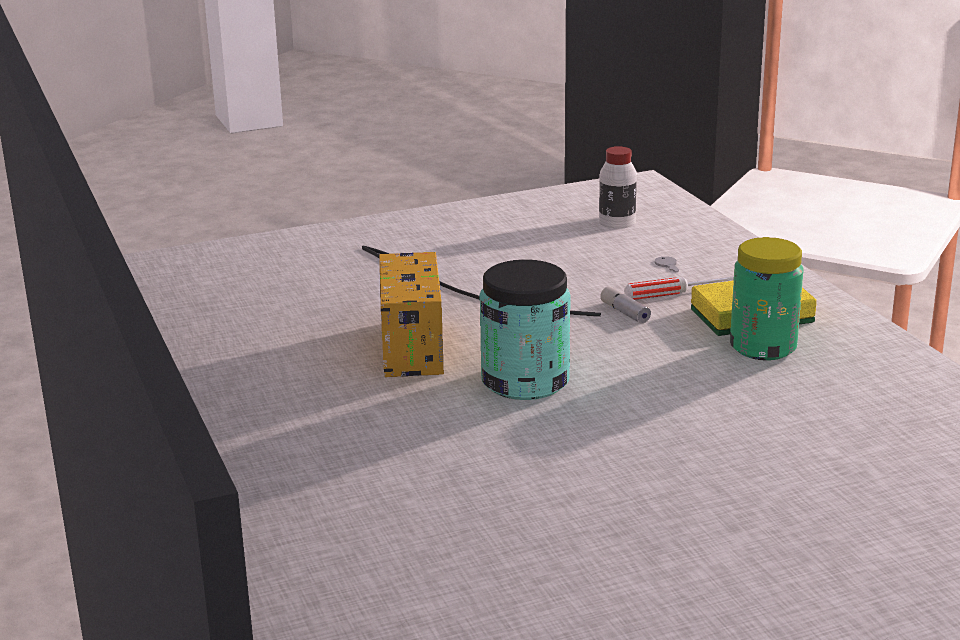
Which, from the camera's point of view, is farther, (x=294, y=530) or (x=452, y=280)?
(x=452, y=280)

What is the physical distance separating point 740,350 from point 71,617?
142.7 cm

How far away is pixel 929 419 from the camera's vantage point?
133.5 cm

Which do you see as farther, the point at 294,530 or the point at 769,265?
the point at 769,265

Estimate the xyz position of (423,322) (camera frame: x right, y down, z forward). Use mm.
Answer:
(-54, 2, 1407)

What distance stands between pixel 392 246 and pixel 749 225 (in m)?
1.152

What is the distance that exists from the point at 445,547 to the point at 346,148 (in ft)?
11.607

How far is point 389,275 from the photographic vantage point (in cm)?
145.6

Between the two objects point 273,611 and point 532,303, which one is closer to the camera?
point 273,611

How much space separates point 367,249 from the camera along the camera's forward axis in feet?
5.629

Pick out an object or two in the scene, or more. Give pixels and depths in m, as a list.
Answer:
- screwdriver (664,287): 1.581 m
- box (411,314): 1.402 m

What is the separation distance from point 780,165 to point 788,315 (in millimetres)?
3055

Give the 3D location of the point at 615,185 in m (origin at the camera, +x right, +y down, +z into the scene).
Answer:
(0.161, -0.160, 1.748)

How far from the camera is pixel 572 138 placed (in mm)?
4149

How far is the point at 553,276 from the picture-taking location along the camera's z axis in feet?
4.472

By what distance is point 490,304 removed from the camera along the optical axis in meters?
1.353

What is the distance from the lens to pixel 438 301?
1399 millimetres

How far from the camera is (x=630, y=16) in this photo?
3692 millimetres
